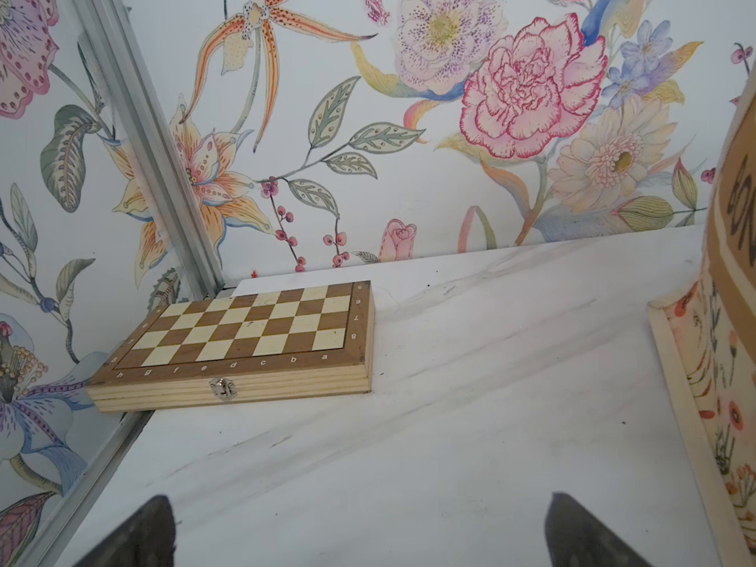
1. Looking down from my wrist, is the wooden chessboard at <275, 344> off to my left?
Yes.
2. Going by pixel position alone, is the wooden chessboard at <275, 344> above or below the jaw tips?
Above.
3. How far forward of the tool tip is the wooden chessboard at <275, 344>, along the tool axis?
Approx. 21 centimeters.
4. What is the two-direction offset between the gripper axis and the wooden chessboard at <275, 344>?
Left by 7 centimeters, then down by 9 centimeters.
